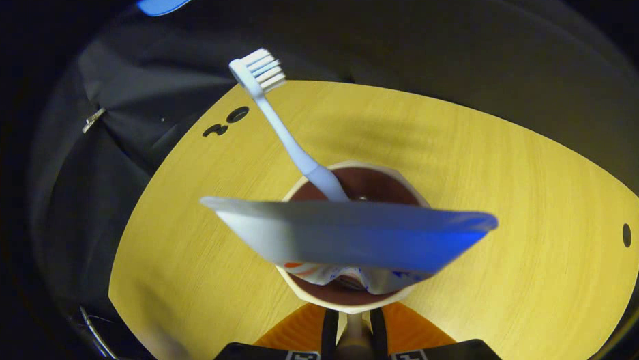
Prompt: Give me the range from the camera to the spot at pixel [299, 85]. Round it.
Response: The camera is 17 inches from the spot at pixel [299, 85].

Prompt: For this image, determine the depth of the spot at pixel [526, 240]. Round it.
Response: It's 7 inches away.

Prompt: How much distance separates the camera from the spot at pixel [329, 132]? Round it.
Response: Somewhere near 13 inches.

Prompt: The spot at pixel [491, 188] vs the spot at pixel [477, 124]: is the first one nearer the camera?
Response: Yes.

